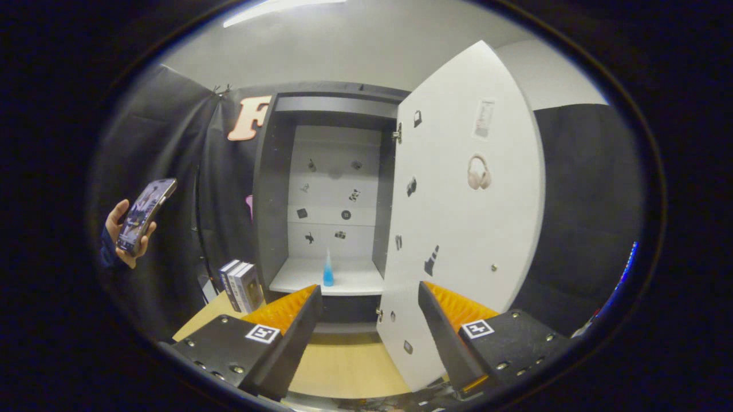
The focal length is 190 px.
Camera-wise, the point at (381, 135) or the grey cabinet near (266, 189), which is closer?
the grey cabinet near (266, 189)
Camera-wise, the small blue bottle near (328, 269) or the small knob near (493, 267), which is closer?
the small knob
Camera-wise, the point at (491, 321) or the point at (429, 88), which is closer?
the point at (491, 321)
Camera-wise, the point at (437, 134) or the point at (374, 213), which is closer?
the point at (437, 134)
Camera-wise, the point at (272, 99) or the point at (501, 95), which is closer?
the point at (501, 95)
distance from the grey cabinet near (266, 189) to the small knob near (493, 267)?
around 53.5 cm
